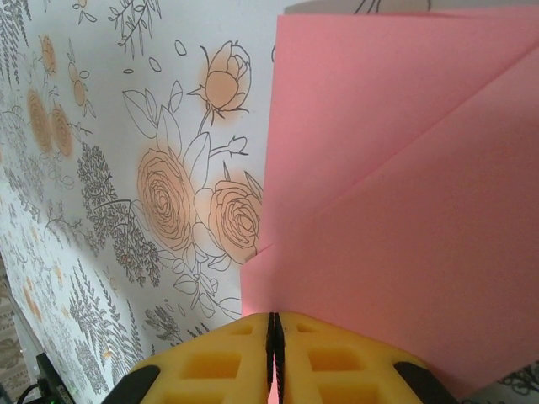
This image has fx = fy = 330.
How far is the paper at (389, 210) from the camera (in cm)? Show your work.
Physical span ≈ 6.3 cm
Edges: (389, 16), (389, 342)
Span in pixels = 342 − 16 = 326 px
Distance from the camera = focal length × physical span ÷ span in pixels = 330 × 6.3 ÷ 326 = 6.4 cm
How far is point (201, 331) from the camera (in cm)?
12.8
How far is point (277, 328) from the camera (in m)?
0.082
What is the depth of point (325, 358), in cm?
7.1
